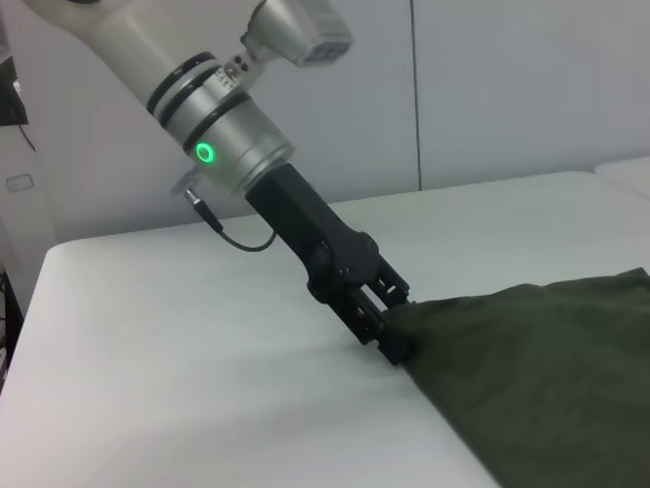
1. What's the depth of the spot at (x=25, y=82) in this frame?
75.9 centimeters
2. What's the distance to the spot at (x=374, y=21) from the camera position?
78.9 centimeters
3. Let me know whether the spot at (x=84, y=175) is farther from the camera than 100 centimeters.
no
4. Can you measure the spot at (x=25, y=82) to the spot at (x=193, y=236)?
20.9 centimeters
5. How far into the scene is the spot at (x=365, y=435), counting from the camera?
45.4 centimeters
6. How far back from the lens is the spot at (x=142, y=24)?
47.3 centimeters
